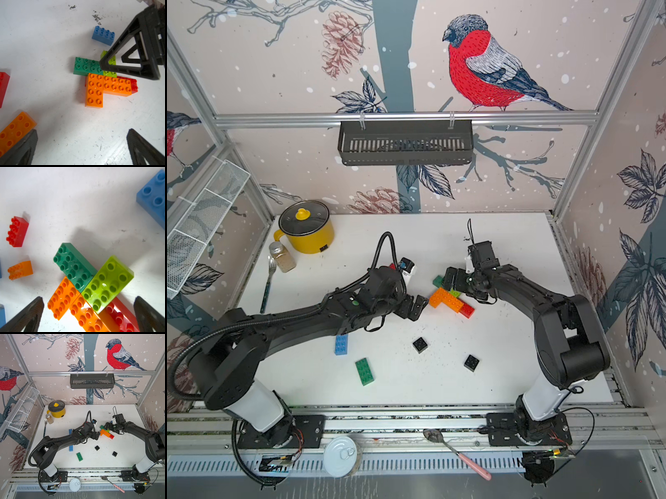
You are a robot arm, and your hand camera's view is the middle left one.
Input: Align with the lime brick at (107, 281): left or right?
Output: Right.
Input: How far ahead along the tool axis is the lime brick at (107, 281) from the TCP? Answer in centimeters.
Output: 1.8 centimeters.
